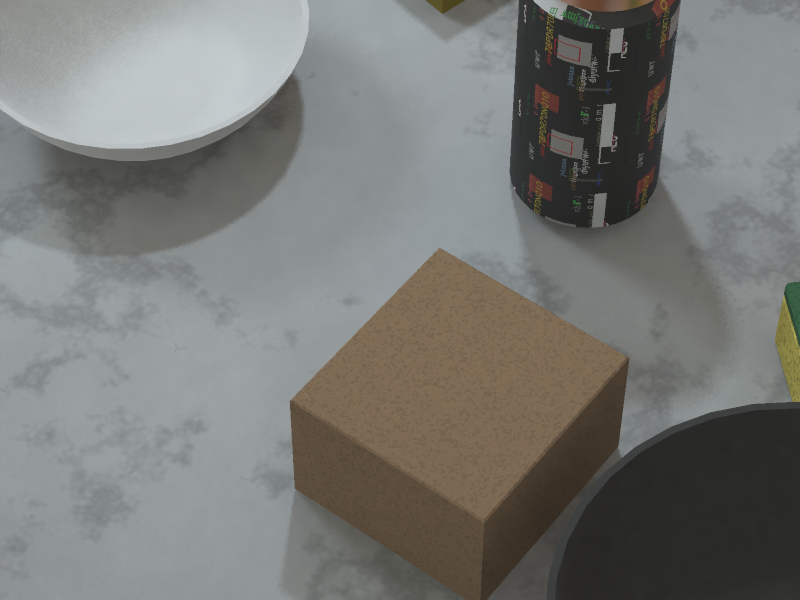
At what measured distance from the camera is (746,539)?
0.923 m

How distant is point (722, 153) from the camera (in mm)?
1066

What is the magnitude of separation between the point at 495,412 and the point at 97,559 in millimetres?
166

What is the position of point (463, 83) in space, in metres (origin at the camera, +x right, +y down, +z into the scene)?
(0.029, -0.097, 1.092)

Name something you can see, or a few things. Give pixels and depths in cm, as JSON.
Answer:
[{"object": "bowl", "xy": [144, 70], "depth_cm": 109.1}]

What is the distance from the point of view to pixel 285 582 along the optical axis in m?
0.928

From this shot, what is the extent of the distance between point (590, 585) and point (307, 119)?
0.287 meters

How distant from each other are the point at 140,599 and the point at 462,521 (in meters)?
0.132

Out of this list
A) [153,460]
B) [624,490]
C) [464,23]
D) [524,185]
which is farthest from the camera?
[464,23]

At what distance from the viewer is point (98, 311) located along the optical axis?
1.010m

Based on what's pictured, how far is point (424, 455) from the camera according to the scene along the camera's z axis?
35.12 inches

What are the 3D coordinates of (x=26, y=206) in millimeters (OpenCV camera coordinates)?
(-161, -40, 1046)

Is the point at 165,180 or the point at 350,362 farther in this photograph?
the point at 165,180

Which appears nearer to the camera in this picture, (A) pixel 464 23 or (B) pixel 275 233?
(B) pixel 275 233

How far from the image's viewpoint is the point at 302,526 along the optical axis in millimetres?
944

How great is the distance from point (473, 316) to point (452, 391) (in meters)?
0.037

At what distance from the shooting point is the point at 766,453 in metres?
0.917

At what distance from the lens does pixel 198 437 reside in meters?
0.970
